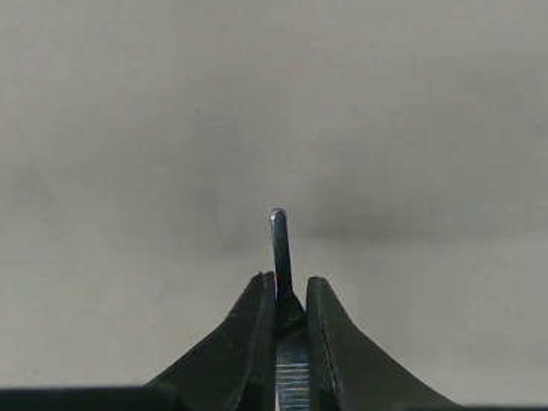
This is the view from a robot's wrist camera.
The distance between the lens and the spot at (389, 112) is 6 inches.
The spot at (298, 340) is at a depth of 5 inches.
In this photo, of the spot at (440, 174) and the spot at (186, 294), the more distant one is the spot at (186, 294).
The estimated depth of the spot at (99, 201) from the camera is 7 inches.
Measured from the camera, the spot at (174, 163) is 6 inches away.
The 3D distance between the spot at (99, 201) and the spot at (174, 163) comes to 1 inch.
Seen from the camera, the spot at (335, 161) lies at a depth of 6 inches.
